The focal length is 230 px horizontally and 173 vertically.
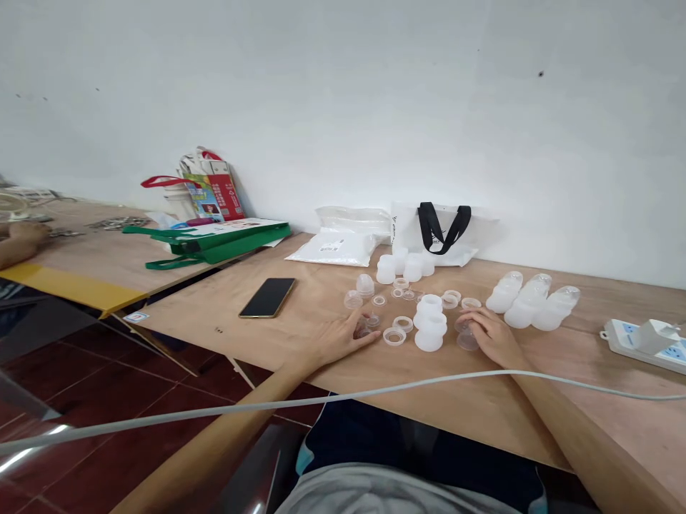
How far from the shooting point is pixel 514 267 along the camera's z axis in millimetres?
686

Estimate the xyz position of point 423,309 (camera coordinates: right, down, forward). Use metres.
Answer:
(0.148, 0.126, 0.395)

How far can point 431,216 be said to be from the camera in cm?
51.8

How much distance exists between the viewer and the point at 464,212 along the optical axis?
0.52m

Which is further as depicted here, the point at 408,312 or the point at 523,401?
the point at 408,312

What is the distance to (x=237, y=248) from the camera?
0.81m

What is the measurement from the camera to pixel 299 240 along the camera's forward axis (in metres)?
0.93

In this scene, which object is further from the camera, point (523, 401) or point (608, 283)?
point (608, 283)

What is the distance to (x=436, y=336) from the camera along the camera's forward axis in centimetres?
37.1

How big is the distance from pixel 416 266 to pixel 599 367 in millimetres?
433

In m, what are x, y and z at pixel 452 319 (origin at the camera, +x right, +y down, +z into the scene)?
(0.253, 0.192, 0.490)

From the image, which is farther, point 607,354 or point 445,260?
point 445,260

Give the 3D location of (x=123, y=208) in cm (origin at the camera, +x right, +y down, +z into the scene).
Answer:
(-113.3, -33.4, 145.8)

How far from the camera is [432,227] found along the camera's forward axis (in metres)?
0.52

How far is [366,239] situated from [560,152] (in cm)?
126.3

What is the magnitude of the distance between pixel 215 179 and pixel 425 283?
2.815 feet

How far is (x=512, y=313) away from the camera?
42.7cm

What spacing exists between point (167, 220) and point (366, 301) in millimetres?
825

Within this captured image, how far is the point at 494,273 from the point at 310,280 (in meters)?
0.56

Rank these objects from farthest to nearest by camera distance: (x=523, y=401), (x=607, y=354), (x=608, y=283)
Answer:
(x=608, y=283)
(x=607, y=354)
(x=523, y=401)

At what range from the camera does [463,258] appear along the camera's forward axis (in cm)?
64.1

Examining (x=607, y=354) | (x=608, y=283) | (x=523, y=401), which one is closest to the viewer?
(x=523, y=401)

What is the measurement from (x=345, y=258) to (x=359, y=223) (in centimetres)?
21.9
